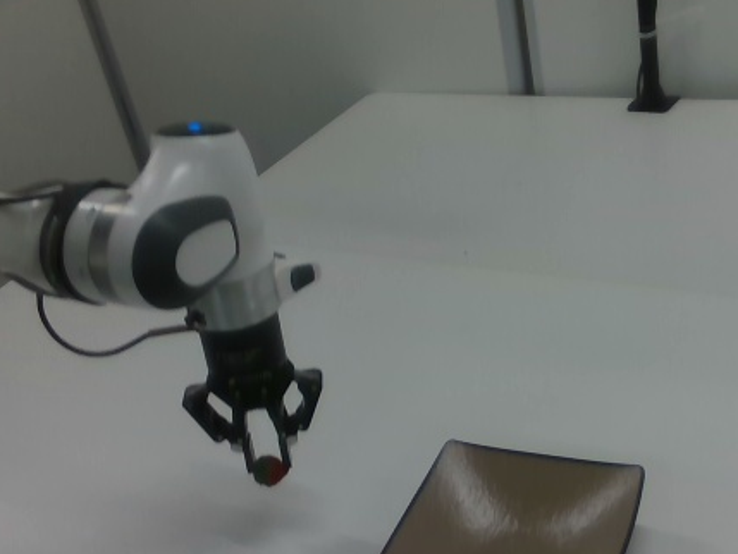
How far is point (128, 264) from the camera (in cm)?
80.6
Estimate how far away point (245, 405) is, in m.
1.009
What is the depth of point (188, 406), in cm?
100.2
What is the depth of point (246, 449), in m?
1.034
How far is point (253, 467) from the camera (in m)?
1.051
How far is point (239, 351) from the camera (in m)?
0.952
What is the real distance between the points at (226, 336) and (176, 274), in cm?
14.2
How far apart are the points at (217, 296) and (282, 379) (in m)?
0.122
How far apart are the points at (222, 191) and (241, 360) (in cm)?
16.7
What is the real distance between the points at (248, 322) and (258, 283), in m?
0.037
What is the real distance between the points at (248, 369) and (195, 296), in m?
0.132
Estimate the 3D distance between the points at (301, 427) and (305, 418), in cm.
1.0
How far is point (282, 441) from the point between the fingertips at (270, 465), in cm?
4.1
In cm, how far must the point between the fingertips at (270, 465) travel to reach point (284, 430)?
5.4
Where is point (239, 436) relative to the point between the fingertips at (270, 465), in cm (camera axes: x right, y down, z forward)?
-2.5, -3.4, -3.5
